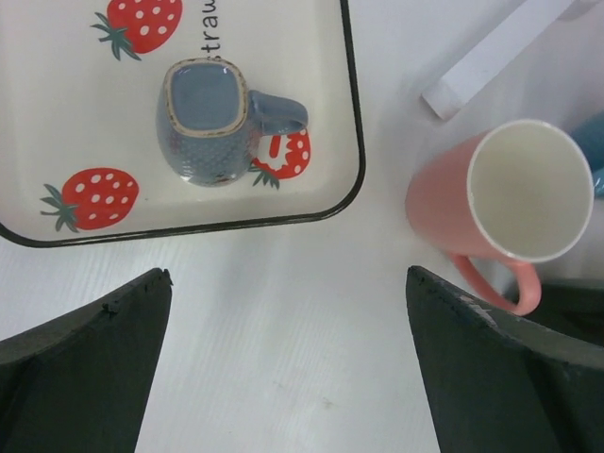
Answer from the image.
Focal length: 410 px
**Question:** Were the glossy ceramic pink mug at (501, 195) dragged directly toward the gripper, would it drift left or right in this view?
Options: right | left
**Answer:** left

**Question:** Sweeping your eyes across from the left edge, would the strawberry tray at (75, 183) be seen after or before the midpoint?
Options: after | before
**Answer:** before

